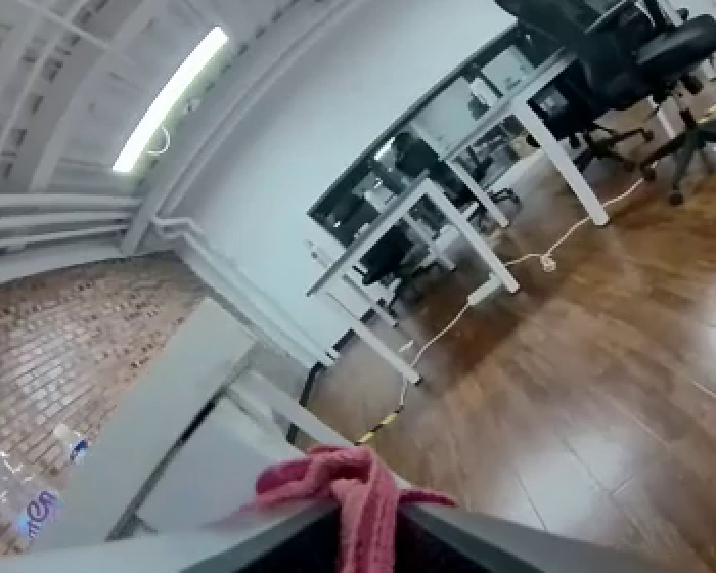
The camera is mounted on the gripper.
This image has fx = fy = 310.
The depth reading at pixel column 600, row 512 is 1.5 ft.
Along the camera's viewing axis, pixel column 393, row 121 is 10.6 ft out.
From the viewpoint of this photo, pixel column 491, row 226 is 8.7 ft away.
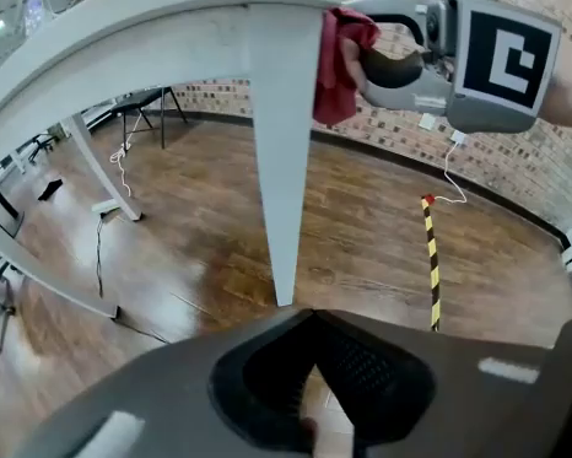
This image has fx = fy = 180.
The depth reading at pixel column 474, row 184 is 3.3 ft.
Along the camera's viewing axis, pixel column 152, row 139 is 4.7 ft out.
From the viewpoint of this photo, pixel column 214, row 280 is 2.4 ft away.
